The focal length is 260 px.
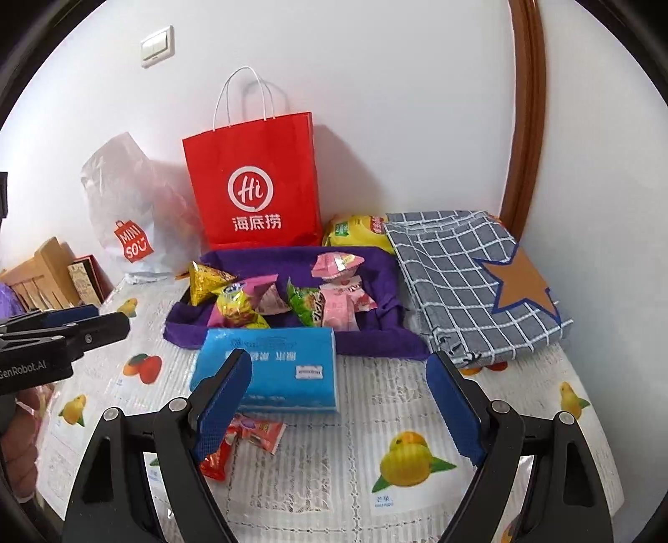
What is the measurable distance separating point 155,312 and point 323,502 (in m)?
0.41

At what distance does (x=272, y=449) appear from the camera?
21.7 centimetres

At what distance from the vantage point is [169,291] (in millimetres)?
430

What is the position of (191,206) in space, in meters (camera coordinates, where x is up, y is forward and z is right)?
(0.166, 0.465, -0.315)

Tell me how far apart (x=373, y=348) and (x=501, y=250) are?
0.32 m

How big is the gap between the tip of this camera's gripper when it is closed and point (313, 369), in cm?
12.0

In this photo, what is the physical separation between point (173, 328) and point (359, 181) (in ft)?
1.45

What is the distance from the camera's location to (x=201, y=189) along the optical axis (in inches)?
15.42

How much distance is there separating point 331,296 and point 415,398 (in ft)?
0.55

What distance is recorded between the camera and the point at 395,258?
0.46 m

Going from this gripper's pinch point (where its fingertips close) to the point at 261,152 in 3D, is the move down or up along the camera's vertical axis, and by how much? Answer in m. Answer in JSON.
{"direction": "up", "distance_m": 0.246}

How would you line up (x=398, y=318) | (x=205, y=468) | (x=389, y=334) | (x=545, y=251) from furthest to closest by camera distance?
(x=545, y=251)
(x=398, y=318)
(x=389, y=334)
(x=205, y=468)

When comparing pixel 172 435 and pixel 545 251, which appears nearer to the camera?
pixel 172 435

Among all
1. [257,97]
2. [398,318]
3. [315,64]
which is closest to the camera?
[398,318]

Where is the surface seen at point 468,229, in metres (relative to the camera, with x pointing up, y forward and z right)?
(0.108, 0.454, 0.255)

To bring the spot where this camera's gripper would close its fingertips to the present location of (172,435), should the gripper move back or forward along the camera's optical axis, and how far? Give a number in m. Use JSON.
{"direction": "back", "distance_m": 0.076}

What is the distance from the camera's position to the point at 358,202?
53.5 cm

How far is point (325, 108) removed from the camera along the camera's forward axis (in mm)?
408

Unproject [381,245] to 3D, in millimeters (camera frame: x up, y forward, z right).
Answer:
(72, 474, 79)

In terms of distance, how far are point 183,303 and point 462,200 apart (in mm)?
612

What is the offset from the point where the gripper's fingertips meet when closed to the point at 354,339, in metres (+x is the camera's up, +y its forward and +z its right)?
(-0.030, 0.172, 0.017)

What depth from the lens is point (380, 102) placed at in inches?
15.85

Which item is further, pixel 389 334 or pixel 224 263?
pixel 224 263

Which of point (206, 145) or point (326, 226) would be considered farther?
point (326, 226)

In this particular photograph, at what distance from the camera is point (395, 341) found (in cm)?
30.0

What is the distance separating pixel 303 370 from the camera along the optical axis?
23.5 cm

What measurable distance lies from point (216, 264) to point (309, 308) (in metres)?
0.24
